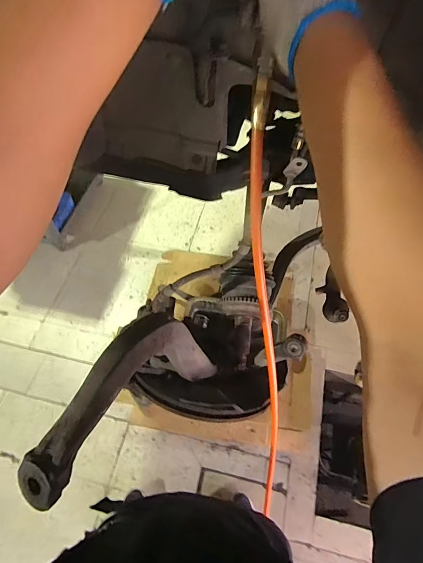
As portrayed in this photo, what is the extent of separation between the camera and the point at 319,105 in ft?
0.863

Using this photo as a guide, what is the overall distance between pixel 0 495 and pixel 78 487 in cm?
28.9

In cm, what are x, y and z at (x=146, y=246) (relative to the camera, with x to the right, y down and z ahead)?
(-34.9, -19.0, 185.3)

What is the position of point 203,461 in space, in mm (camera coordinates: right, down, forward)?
(-30, 697, 1341)

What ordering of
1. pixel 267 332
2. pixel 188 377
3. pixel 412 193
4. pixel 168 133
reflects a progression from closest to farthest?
pixel 412 193 < pixel 267 332 < pixel 188 377 < pixel 168 133

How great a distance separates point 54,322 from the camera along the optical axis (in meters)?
1.667

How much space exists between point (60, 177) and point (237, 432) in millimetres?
1387

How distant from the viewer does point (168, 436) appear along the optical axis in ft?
4.555

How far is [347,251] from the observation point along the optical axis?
0.256 m

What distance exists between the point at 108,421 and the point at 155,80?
1.285 m

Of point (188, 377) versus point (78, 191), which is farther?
point (78, 191)

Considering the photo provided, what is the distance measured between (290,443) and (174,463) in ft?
1.503

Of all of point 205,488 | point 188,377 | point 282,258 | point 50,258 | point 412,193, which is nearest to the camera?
point 412,193

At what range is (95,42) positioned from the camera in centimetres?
16.7

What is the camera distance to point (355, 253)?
9.93 inches

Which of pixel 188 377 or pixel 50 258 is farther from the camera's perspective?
pixel 50 258

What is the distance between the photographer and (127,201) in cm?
196.9

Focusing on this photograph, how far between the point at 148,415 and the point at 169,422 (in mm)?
92

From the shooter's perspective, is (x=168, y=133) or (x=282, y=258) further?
(x=282, y=258)

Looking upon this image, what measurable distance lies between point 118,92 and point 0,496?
147.9cm

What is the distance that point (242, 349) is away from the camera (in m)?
0.580

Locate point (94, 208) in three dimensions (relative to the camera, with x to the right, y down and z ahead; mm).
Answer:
(-645, -402, 1900)

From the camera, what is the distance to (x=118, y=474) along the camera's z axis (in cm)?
132.9
